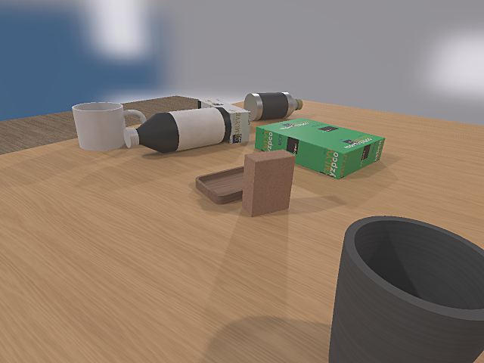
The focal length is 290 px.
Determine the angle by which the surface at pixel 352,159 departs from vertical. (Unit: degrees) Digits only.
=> 0
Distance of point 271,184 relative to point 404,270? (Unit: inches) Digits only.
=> 6.4
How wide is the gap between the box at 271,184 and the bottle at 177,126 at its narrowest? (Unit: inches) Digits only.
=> 7.4
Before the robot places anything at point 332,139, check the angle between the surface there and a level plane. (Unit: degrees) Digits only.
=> 0
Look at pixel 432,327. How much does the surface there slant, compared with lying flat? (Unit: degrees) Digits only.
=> 87
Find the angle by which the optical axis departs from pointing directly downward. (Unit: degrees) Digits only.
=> 65
